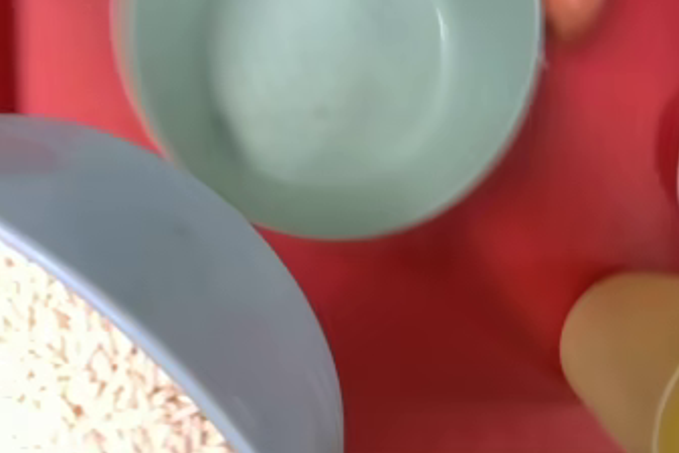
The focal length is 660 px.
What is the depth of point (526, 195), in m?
0.25
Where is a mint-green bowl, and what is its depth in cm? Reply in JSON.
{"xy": [328, 31], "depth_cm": 22.7}
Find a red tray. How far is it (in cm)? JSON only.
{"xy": [441, 298], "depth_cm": 25.5}
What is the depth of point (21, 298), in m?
0.12
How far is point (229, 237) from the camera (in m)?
0.10
